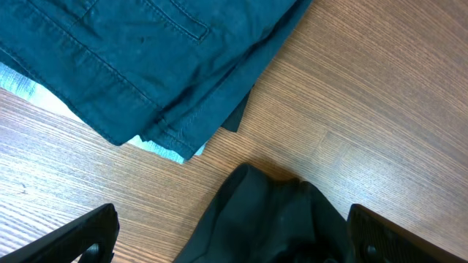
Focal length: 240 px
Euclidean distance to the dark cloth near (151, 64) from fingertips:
11.7cm.
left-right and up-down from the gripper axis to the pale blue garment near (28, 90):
Left by 17.9cm and up by 1.5cm.
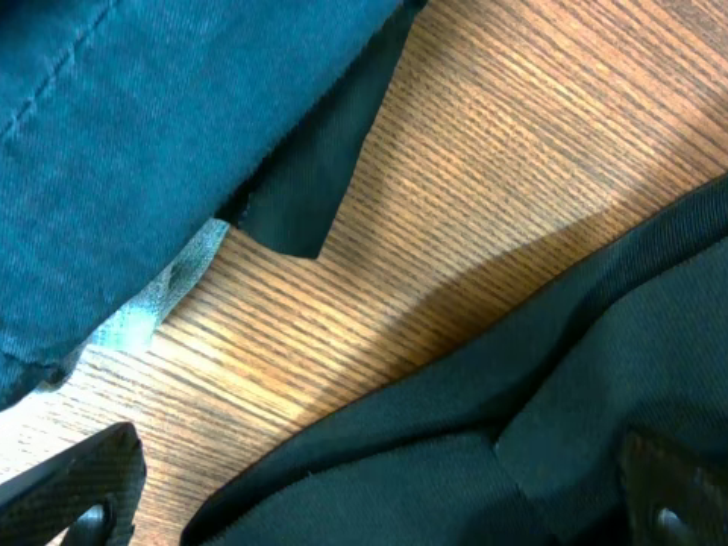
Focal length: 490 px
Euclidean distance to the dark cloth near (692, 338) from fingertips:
9.0cm.
